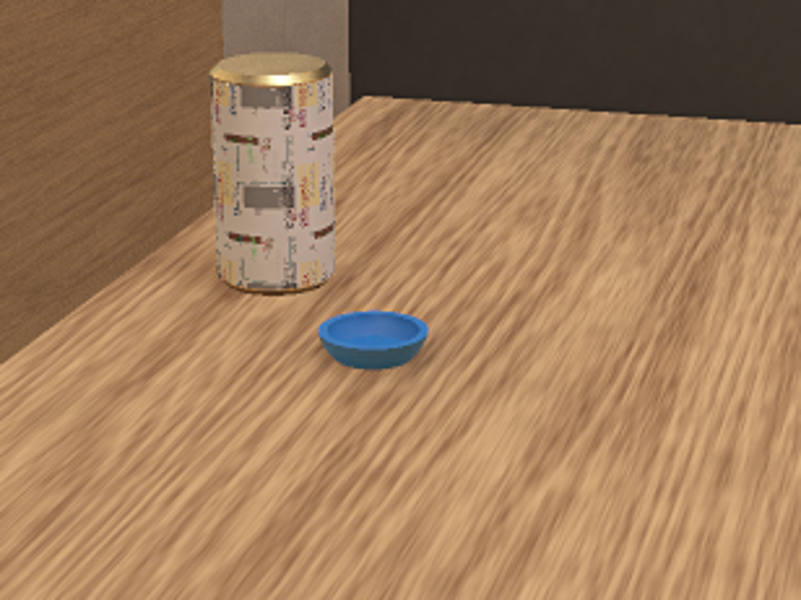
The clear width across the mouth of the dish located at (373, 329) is 4.6 centimetres.
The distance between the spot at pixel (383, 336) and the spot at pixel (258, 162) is 12.0 centimetres.
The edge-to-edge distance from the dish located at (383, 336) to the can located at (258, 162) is 7.0 centimetres.
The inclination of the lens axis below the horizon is 20 degrees.
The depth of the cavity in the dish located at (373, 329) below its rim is 1.0 centimetres.
